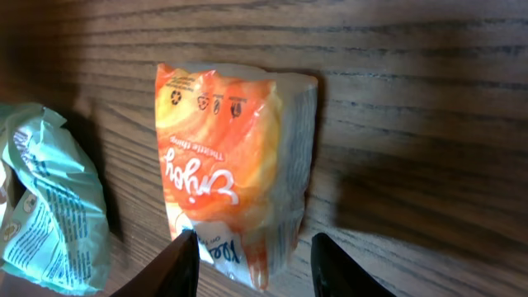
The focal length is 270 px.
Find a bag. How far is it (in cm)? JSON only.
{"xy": [235, 110], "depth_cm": 7.6}
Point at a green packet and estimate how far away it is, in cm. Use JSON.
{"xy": [54, 235], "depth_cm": 16.1}
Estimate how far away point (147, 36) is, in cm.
12.1
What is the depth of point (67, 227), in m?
0.15
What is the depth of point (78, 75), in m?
0.15
